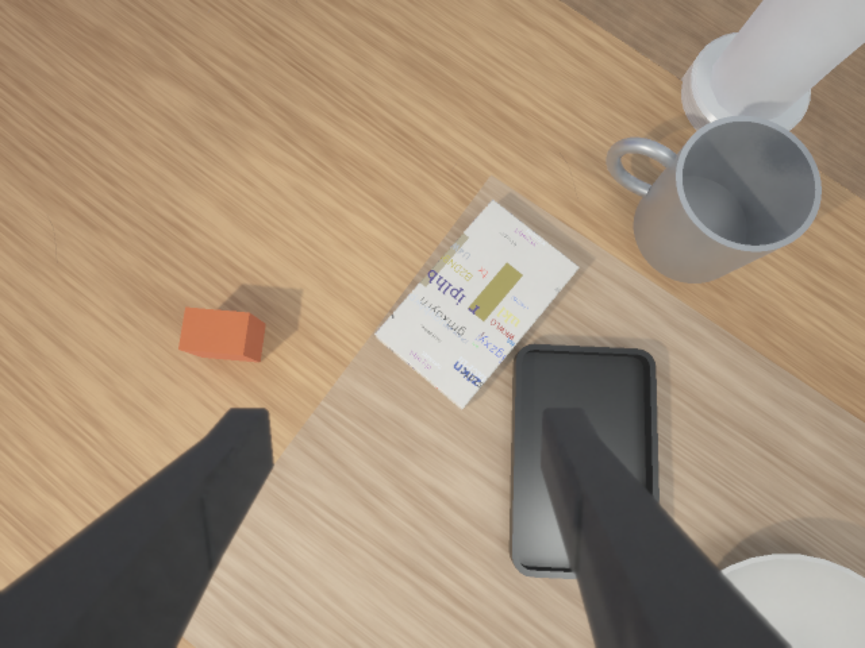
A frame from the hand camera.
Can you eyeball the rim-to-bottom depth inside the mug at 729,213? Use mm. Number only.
75

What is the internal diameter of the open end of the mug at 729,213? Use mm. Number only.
81

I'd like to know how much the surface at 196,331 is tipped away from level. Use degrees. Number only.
0

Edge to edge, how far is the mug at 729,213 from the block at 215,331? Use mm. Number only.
264

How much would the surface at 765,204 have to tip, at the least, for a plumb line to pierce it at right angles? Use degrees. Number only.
89

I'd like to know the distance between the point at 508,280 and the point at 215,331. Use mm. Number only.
200

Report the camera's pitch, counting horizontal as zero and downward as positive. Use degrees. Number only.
79

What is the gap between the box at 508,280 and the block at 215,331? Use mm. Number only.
81

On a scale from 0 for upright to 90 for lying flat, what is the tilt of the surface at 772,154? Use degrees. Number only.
1

